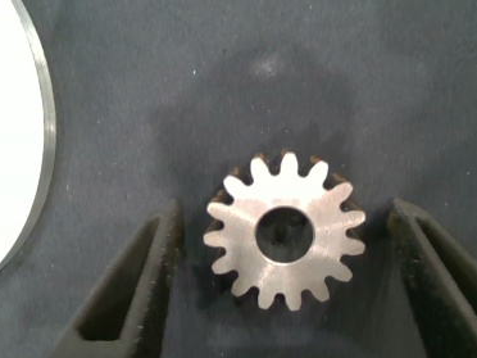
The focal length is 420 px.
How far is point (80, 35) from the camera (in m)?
0.12
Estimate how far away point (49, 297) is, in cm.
14.3
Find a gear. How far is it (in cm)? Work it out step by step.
Pixel: (281, 193)
Edge pixels: (258, 287), (318, 160)
Size in pixels = sqrt((318 - 258)^2 + (287 - 160)^2) = 140 px
Actual size: about 3.9 cm
Depth = focal length * actual size / size in pixels = 420 * 3.9 / 140 = 11.7 cm
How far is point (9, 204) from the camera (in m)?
0.13
